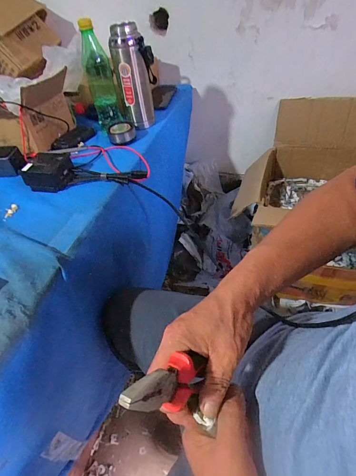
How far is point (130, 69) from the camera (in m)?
0.657
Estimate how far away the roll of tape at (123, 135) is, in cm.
70.6
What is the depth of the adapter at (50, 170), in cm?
59.3
